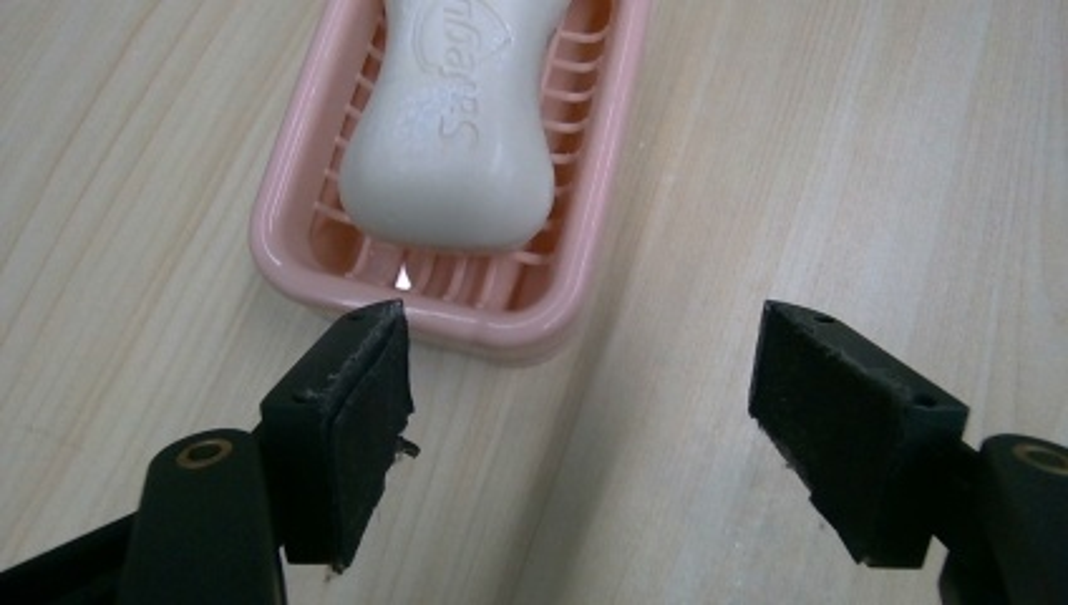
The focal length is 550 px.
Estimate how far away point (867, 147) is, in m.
0.167
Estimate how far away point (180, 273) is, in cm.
16.5
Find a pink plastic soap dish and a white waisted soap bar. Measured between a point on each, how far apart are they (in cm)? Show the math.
Pink plastic soap dish: pixel (494, 293), depth ~ 15.5 cm
White waisted soap bar: pixel (447, 165), depth ~ 11.8 cm
Difference in the image plane ~ 2.8 cm
Depth difference = 15.5 - 11.8 = 3.7 cm
Total distance = sqrt(difference in the image plane**2 + depth difference**2) = sqrt(2.8**2 + 3.7**2) = 4.6 cm
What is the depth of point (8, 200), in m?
0.172
